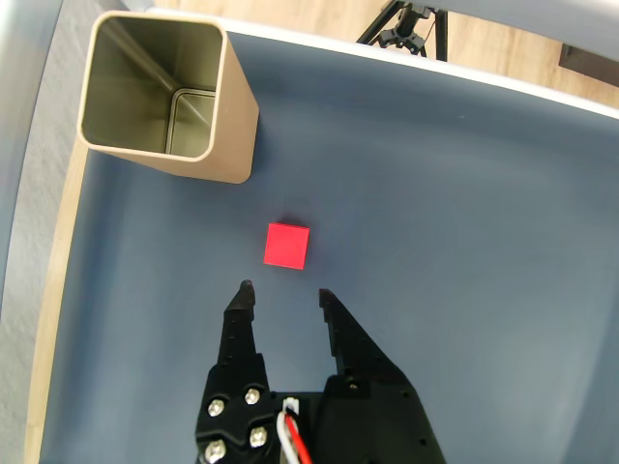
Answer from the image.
I want to know how far the container at column 163, row 98 is from the camera.
Roughly 179 millimeters.

Find the distance between the surface at column 383, row 243 and the camera.
Roughly 201 millimeters.

The surface at column 442, row 221: less than 270 millimeters from camera?
Yes.

If you measured straight from the container at column 163, row 98 to the surface at column 442, row 221 with a ruler, what would you get?
Roughly 240 millimeters.

Please report the distance between the lens and the surface at column 376, row 91.
Roughly 191 millimeters.

Give the depth of the surface at column 199, row 165 relative to the camera.
Roughly 132 millimeters.

